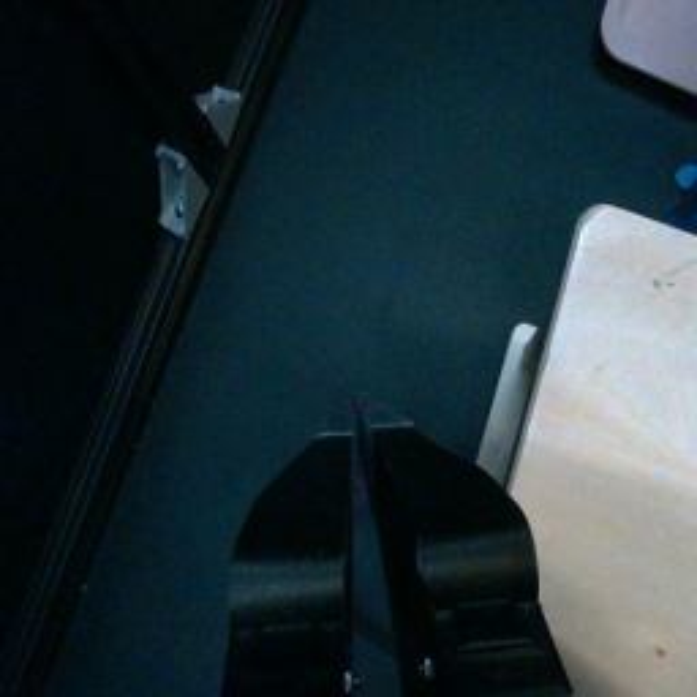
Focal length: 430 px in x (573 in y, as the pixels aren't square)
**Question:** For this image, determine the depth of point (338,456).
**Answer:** 10.3 centimetres, roughly.

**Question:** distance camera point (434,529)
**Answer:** The depth is 7.4 centimetres.

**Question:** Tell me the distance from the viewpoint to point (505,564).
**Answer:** It's about 7.1 centimetres away.

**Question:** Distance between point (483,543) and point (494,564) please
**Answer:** Somewhere around 0.3 centimetres.

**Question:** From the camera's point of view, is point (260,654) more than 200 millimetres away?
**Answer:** no

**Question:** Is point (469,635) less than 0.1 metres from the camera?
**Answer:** yes

